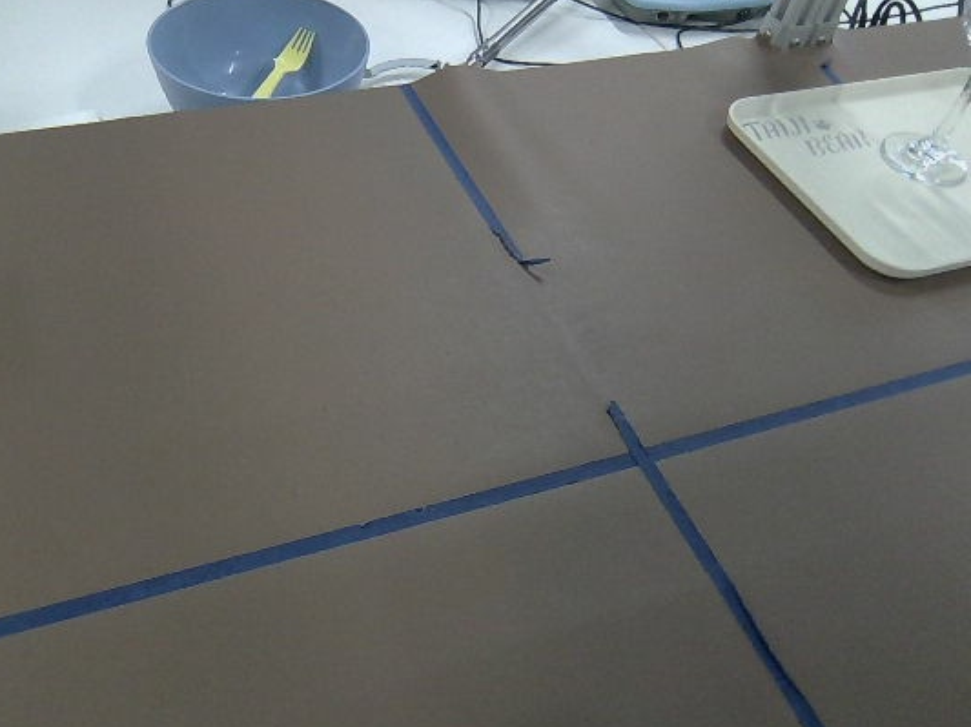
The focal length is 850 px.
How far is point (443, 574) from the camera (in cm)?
42.8
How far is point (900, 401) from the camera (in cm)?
52.5
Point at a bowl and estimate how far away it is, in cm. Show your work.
Position in the image: (215, 44)
Edges: (150, 56), (365, 31)
Span in pixels = √((365 - 150)² + (56 - 31)²) = 216 px
True span ≈ 19.6 cm
Distance from the camera = focal length · true span / span in pixels = 850 · 19.6 / 216 = 77.1 cm
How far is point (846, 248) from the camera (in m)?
0.620
